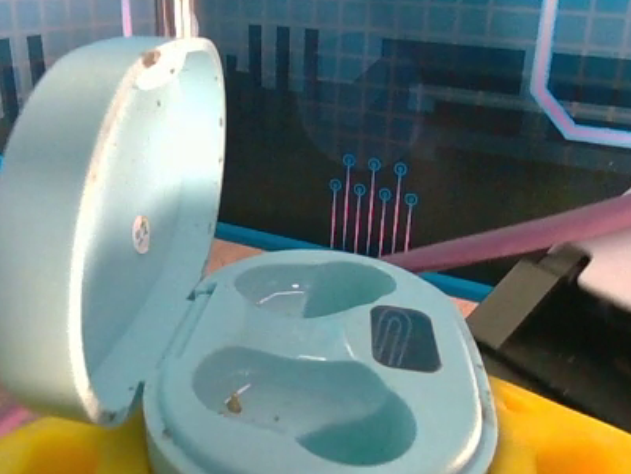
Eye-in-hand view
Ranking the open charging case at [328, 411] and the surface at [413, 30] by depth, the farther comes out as the surface at [413, 30].
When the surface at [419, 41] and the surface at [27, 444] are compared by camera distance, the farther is the surface at [419, 41].
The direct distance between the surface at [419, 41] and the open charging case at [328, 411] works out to seventy-two centimetres.
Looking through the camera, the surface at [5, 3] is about sixty-four centimetres away.
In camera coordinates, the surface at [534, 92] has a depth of seventy centimetres.
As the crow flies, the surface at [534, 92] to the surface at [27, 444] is seventy-two centimetres.
